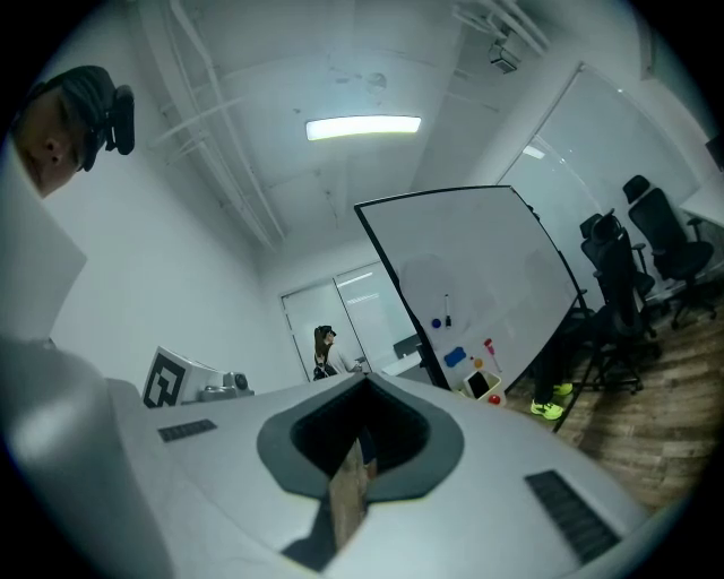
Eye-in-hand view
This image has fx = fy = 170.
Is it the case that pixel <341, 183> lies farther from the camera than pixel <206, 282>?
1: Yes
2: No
1
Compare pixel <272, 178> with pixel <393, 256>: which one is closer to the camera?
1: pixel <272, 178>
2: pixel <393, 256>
2
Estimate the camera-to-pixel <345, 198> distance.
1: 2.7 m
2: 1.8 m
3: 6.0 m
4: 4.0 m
1
